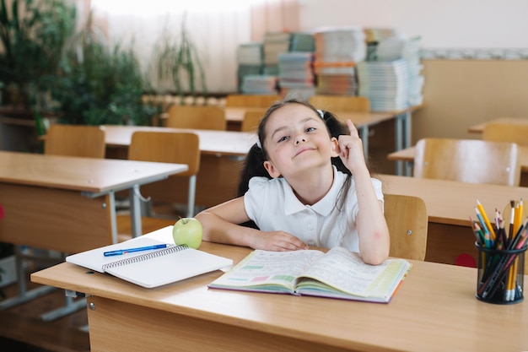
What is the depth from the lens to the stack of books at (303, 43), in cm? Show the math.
Opposite edges: (290, 42), (314, 42)
Actual size across the line of sight ≈ 17.2 cm
Size in the image = 314 - 290 = 24 px
Focal length ≈ 730 px
Depth = focal length × actual size / size in the image = 730 × 17.2 / 24 = 523.2 cm
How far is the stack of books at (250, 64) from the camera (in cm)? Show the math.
Opposite edges: (239, 44), (240, 92)
Actual size across the line of sight ≈ 35.5 cm
Size in the image = √((240 - 239)² + (92 - 44)²) = 48 px
Depth = focal length × actual size / size in the image = 730 × 35.5 / 48 = 539.9 cm
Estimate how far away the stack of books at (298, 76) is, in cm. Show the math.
Opposite edges: (297, 51), (297, 98)
Actual size across the line of sight ≈ 32.9 cm
Size in the image = 98 - 51 = 47 px
Depth = focal length × actual size / size in the image = 730 × 32.9 / 47 = 511.0 cm
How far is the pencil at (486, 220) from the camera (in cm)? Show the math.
Opposite edges: (476, 199), (495, 238)
Actual size across the line of sight ≈ 7.9 cm
Size in the image = √((495 - 476)² + (238 - 199)²) = 43 px
Depth = focal length × actual size / size in the image = 730 × 7.9 / 43 = 134.1 cm
